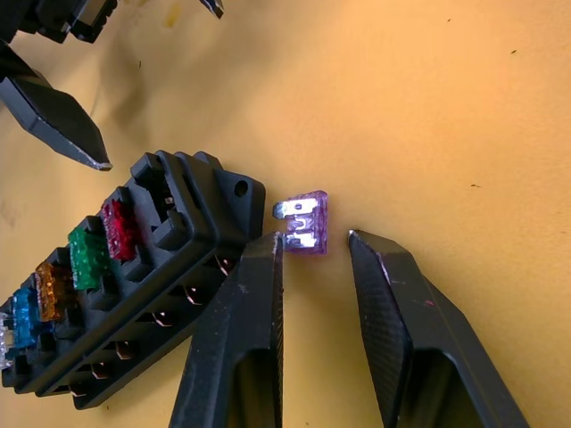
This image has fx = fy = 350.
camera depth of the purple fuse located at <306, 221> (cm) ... 10.5
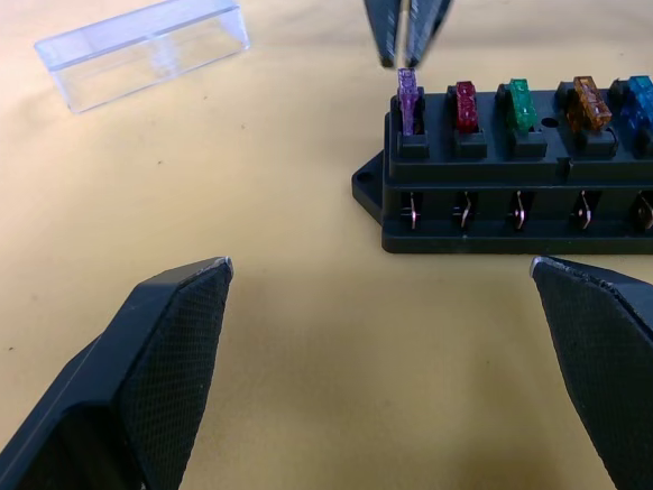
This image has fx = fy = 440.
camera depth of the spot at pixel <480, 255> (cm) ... 13.0
